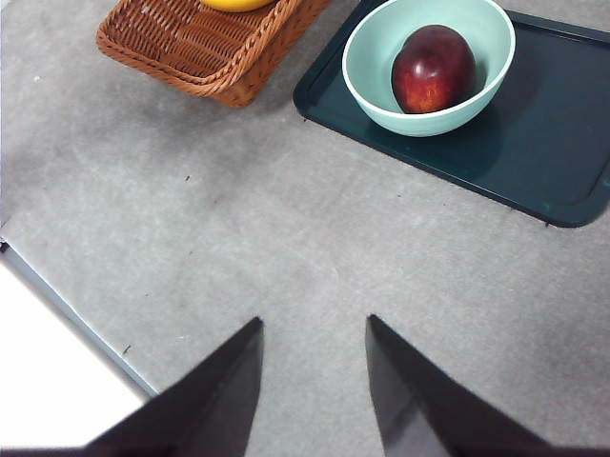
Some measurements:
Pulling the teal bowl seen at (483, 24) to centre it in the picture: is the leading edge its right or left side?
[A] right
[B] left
[B]
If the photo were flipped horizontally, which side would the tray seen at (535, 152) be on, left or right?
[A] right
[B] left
[B]
